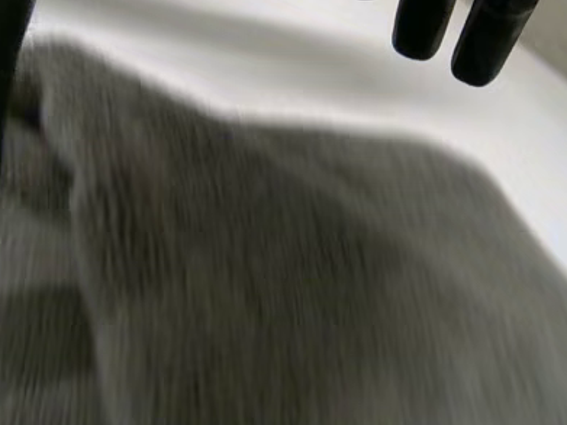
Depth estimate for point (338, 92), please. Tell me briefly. The camera is separated from point (338, 92) by 22.0 inches.
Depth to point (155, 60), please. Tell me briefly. The range from the camera to point (155, 60) is 20.1 inches.
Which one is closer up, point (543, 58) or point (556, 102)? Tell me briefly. Of point (543, 58) and point (556, 102), the camera is closer to point (556, 102).
